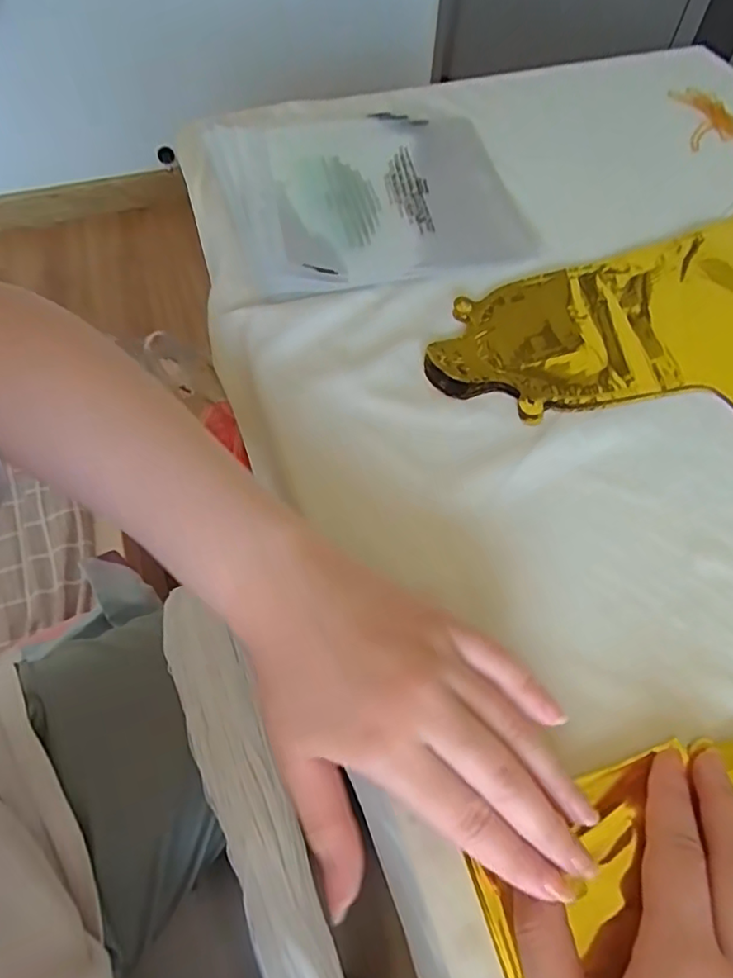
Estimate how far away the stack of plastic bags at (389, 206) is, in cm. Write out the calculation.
Endpoints: (230, 219), (501, 178)
Physical span ≈ 21.3 cm
Apparent span = √((501 − 230)² + (219 − 178)²) = 274 px
Focal length ≈ 580 px
Distance = focal length × physical span / apparent span = 580 × 21.3 / 274 = 45.1 cm
